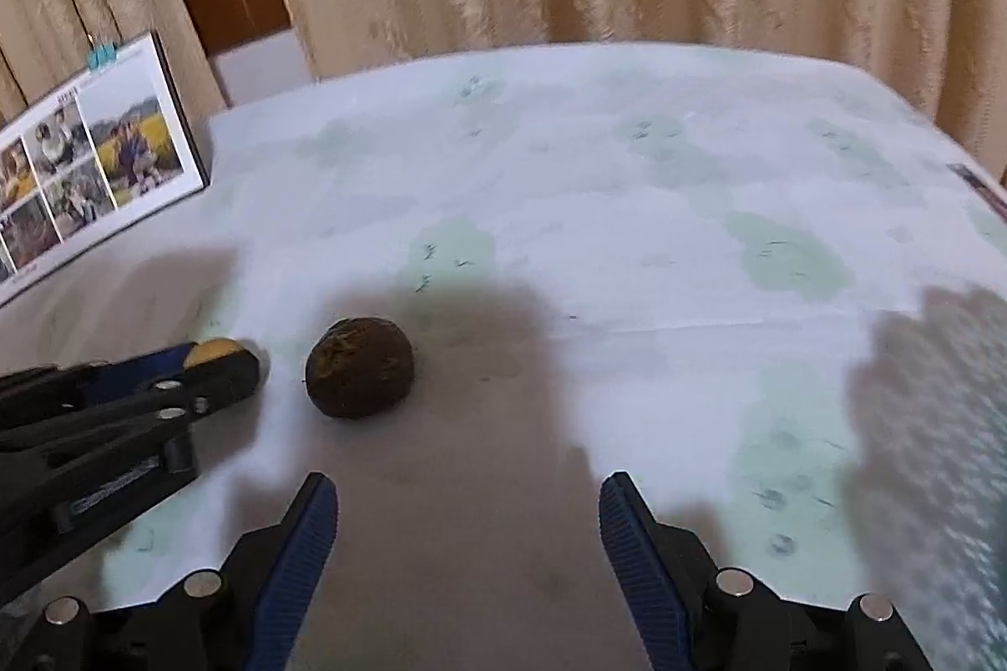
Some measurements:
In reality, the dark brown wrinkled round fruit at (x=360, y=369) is 3.7 centimeters wide.
